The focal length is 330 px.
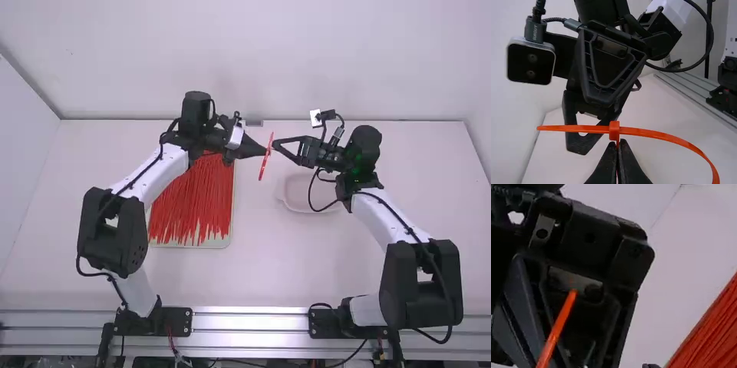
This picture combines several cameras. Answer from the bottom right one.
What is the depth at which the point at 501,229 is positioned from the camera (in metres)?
0.173

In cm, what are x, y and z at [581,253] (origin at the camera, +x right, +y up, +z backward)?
(-1.7, 1.2, -17.1)

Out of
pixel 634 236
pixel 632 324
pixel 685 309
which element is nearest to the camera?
pixel 634 236

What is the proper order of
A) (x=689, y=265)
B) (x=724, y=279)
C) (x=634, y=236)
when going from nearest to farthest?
1. (x=634, y=236)
2. (x=724, y=279)
3. (x=689, y=265)

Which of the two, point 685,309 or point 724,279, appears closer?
point 724,279

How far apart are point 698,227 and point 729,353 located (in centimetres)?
34.3

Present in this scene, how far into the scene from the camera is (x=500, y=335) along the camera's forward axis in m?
0.159

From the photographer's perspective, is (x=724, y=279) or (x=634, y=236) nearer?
(x=634, y=236)

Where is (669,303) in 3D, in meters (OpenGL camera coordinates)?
(0.106, -0.053, -0.669)

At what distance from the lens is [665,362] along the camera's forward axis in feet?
1.899

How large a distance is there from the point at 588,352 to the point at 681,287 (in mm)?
517

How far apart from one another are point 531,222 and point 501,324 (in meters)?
0.055

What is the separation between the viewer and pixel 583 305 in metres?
0.159

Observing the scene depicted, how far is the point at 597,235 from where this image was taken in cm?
16.9

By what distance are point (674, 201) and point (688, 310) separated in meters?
0.404

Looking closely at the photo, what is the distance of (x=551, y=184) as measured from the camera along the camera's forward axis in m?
0.222

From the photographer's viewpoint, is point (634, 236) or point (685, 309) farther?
point (685, 309)

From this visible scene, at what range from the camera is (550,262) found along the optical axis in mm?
160

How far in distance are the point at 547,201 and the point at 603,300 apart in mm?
57

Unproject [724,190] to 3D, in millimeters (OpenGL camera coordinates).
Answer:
(237, 189, -748)

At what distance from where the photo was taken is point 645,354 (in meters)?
0.635

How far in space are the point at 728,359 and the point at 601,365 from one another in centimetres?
38.6

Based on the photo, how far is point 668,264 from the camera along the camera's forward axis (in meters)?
0.754
